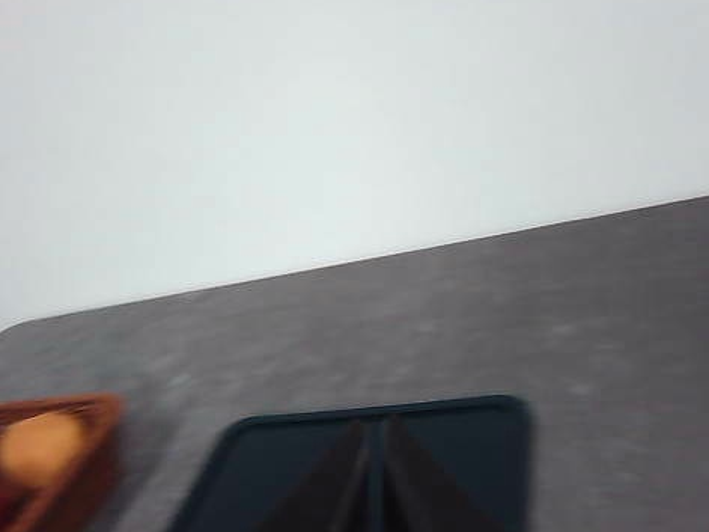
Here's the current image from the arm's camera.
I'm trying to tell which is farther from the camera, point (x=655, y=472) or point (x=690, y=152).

point (x=690, y=152)

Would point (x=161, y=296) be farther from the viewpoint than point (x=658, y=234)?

yes

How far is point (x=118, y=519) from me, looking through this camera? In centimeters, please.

55 centimeters

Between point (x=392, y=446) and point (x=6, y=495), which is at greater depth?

point (x=6, y=495)

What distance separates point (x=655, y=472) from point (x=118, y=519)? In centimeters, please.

41 centimeters

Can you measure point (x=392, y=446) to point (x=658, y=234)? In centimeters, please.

61 centimeters

